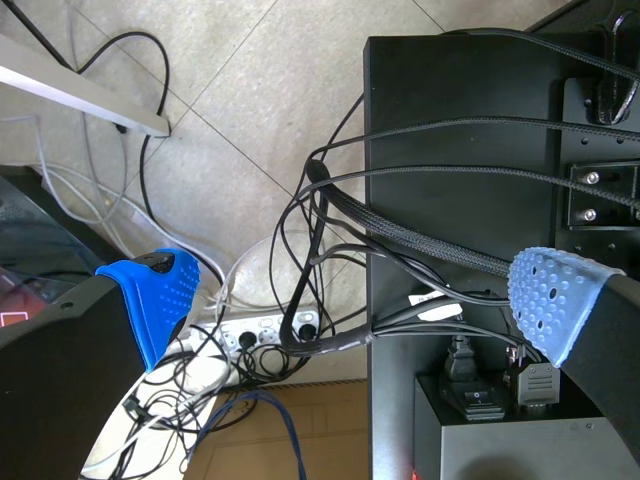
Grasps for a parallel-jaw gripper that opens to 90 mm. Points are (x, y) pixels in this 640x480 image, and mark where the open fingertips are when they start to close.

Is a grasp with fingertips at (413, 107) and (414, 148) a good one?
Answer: Yes

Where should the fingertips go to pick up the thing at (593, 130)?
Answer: [[486, 141], [491, 99]]

